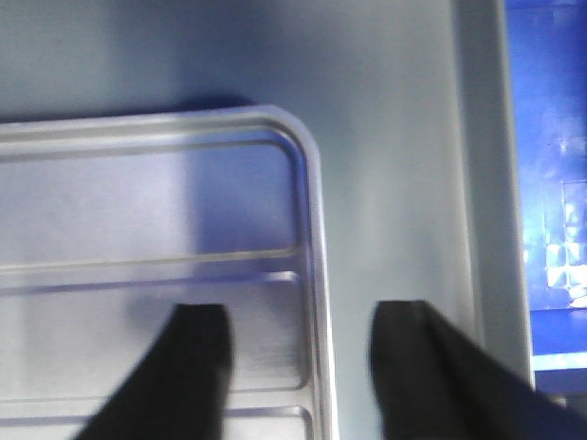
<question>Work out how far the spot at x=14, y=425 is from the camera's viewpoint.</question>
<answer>0.153 m</answer>
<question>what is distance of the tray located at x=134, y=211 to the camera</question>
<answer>0.149 m</answer>
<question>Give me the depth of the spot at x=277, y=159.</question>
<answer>0.145 m</answer>
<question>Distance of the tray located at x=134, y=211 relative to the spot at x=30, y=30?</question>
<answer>0.071 m</answer>
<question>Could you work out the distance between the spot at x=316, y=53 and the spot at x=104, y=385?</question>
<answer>0.127 m</answer>
